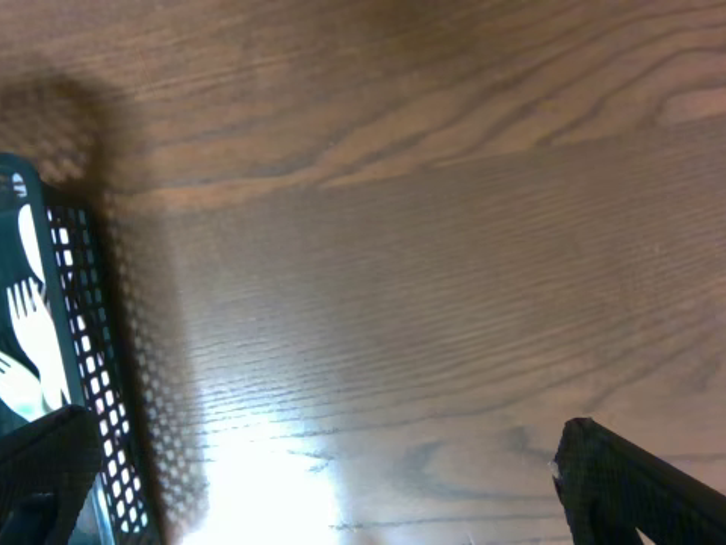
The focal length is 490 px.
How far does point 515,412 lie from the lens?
336 millimetres

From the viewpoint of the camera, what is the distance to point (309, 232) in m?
0.319

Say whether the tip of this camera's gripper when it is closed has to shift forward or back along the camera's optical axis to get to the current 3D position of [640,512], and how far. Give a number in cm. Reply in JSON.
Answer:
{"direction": "back", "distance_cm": 1.8}

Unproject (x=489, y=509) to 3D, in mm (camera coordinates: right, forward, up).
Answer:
(85, 339, -160)

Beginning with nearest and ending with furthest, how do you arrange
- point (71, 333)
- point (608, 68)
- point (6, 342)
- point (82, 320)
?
point (71, 333) → point (82, 320) → point (6, 342) → point (608, 68)

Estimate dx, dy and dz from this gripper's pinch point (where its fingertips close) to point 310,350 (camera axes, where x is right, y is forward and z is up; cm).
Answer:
(-2.7, 23.0, -1.7)

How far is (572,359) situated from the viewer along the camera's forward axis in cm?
33.6

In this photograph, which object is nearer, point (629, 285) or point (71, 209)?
point (71, 209)

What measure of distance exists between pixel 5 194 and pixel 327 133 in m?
0.196

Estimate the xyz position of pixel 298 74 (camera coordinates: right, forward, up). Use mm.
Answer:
(-42, 312, 127)

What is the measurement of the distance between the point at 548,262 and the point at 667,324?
3.54 inches

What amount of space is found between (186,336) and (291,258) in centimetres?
8.7

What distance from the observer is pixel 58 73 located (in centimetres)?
30.1

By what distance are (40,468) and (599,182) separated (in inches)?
13.34

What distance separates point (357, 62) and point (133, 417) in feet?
0.903

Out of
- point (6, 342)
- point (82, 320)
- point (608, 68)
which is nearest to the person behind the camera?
point (82, 320)

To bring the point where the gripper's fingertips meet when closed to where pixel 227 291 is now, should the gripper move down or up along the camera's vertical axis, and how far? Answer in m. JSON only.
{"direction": "up", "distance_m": 0.022}

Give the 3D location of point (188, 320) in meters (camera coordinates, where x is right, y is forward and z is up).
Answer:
(-0.116, 0.317, -0.032)

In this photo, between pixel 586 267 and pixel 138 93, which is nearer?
pixel 138 93

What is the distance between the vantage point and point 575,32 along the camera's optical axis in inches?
12.68

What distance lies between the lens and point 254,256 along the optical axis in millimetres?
318

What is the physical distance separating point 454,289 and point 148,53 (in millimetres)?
251

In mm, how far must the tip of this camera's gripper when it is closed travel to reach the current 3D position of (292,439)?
249

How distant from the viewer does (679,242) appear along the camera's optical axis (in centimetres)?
33.5

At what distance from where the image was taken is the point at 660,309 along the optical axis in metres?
0.337

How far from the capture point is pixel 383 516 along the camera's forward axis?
13.19 inches
